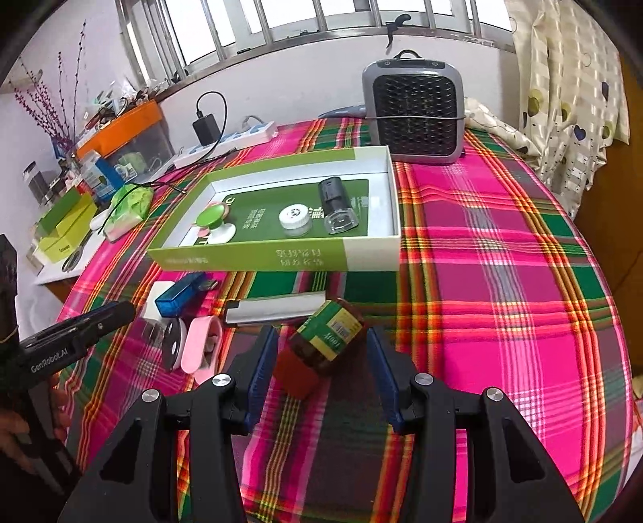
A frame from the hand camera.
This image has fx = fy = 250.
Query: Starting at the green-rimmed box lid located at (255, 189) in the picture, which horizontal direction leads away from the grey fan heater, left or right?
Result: Left
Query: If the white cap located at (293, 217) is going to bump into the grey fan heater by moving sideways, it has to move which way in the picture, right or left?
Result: Right
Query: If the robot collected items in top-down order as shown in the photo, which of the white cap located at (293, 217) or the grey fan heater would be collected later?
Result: The white cap
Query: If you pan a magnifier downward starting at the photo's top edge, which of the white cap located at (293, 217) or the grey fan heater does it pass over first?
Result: The grey fan heater
